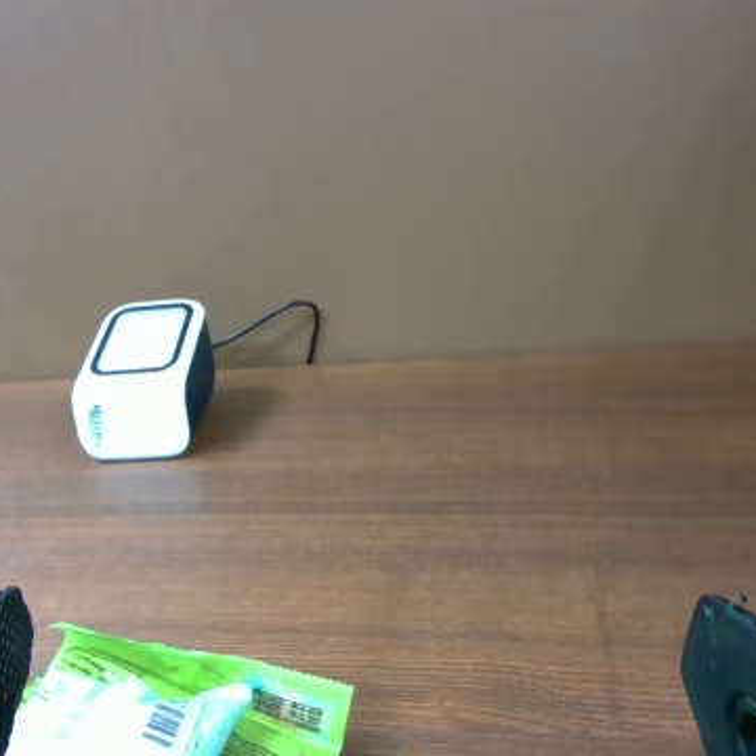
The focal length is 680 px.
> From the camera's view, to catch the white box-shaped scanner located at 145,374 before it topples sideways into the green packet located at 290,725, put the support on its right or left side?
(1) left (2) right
(2)
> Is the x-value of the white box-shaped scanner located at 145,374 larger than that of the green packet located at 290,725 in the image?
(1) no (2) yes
(1)
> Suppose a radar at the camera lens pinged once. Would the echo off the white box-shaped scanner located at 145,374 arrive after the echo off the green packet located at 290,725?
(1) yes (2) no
(1)
